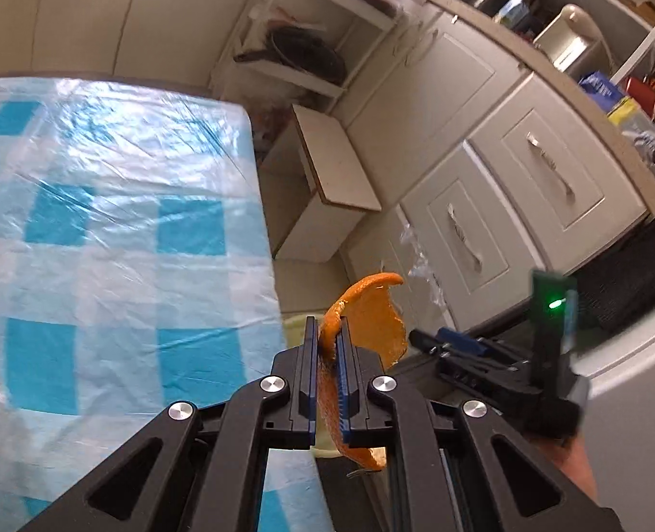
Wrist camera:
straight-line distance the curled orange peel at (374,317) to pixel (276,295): 4 in.
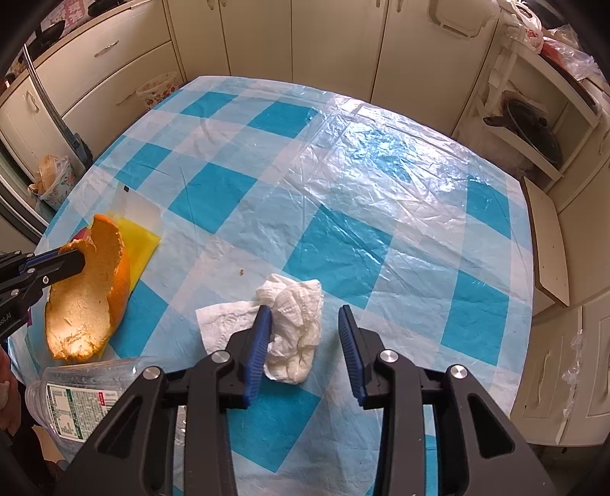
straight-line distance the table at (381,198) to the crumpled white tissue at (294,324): 4 in.
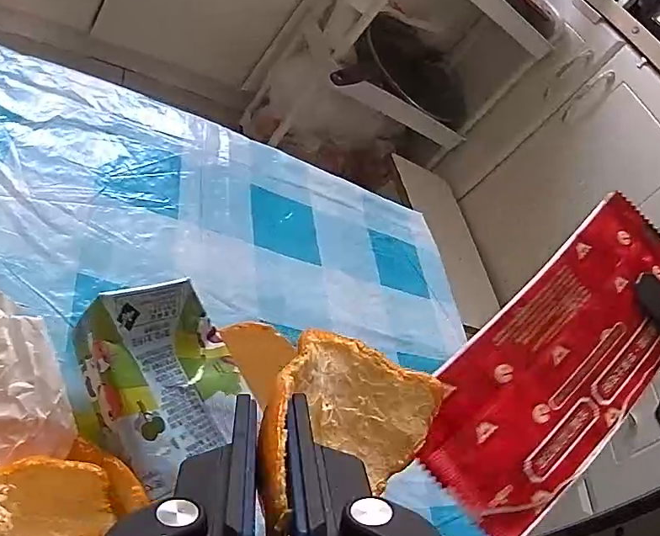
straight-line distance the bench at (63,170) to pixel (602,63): 36 in.
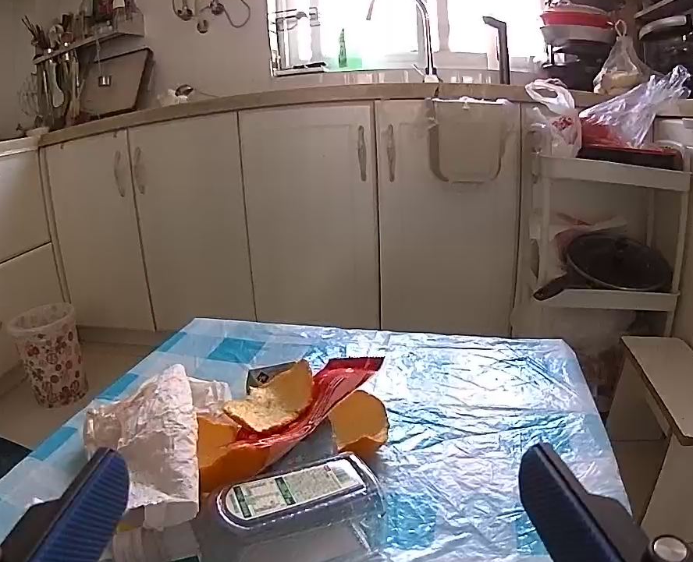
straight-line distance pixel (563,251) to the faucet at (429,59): 32 in.
